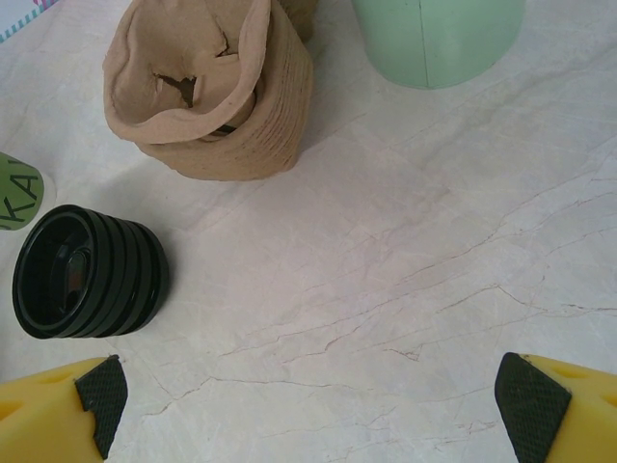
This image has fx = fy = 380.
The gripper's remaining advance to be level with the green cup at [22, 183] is 258 mm.
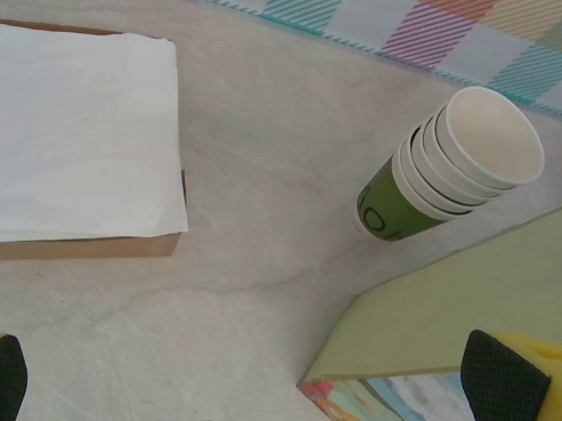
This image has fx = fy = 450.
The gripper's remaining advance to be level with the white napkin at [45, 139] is 270 mm.
